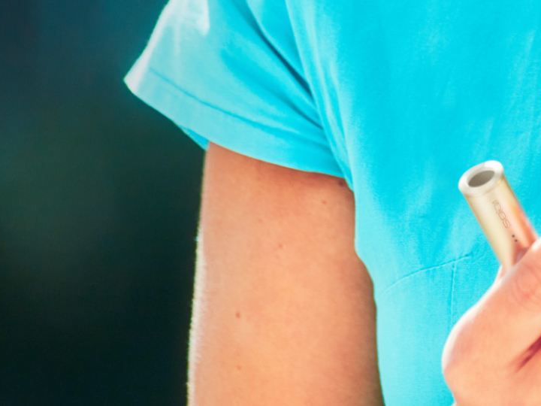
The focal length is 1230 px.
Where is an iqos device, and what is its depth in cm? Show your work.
Location: (497, 211)
Endpoints: (476, 165), (515, 262)
Size in the image = √((515 - 476)² + (262 - 165)²) = 105 px
Physical size ≈ 3.1 cm
Distance from the camera = focal length × physical size / size in the image = 1230 × 3.1 / 105 = 36.3 cm
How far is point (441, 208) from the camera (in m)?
0.492
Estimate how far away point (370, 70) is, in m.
0.512
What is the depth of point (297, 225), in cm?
54.4
